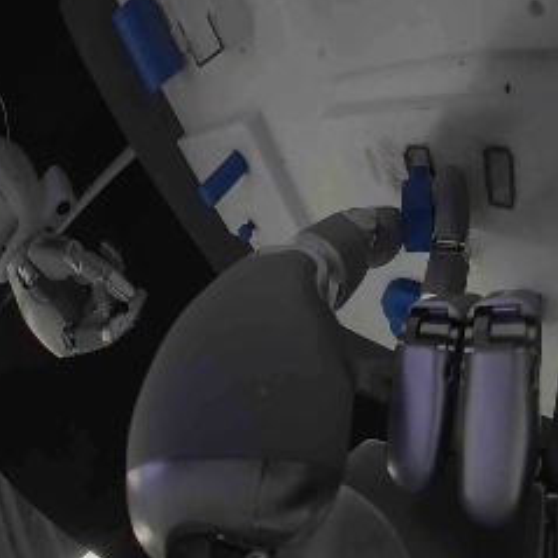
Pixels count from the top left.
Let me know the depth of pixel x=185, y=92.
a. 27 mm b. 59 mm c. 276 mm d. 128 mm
c.

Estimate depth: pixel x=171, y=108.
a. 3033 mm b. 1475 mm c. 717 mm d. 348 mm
d.

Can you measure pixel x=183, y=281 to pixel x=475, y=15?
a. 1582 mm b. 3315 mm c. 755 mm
a.

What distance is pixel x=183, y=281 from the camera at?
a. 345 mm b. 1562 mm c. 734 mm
b.

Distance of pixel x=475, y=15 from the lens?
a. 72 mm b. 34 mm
a.

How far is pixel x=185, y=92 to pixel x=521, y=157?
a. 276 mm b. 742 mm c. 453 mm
a.

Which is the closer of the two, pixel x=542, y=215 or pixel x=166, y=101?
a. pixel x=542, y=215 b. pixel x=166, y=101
a.

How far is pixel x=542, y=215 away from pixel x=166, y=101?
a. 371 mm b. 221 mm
a.

